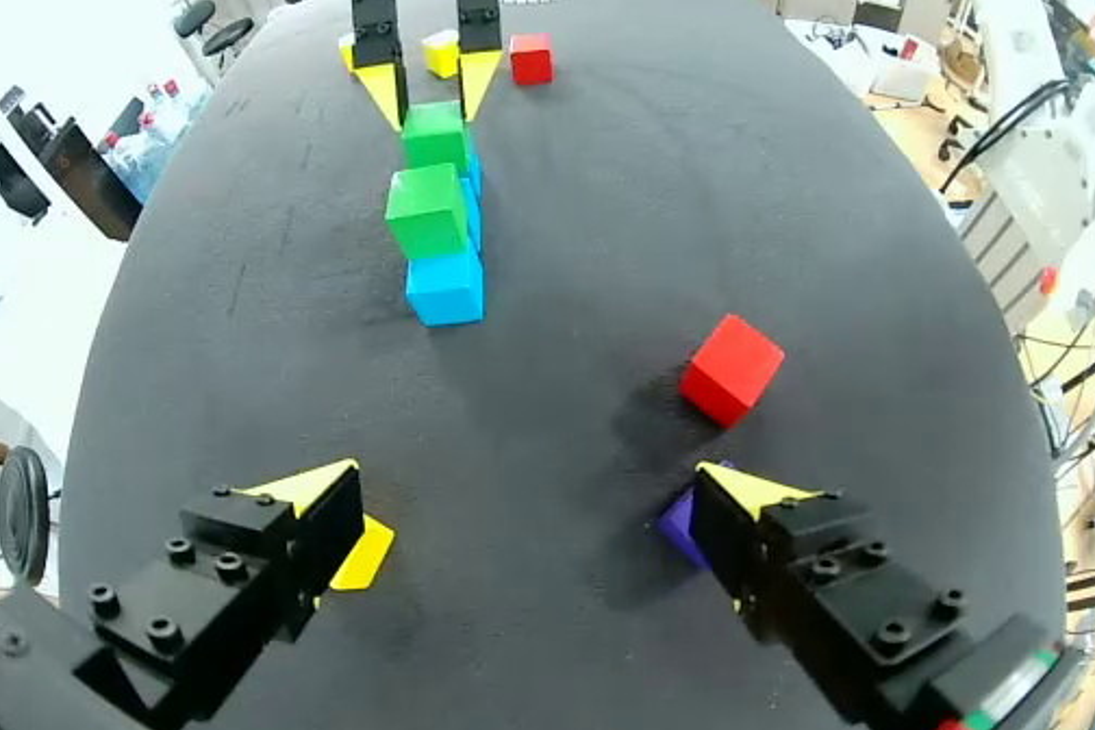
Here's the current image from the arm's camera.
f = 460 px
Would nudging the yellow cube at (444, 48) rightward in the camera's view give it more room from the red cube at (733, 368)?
No.

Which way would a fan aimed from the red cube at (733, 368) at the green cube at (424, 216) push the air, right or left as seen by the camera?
Left.

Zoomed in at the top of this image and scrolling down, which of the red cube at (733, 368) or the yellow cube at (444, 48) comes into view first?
The yellow cube.

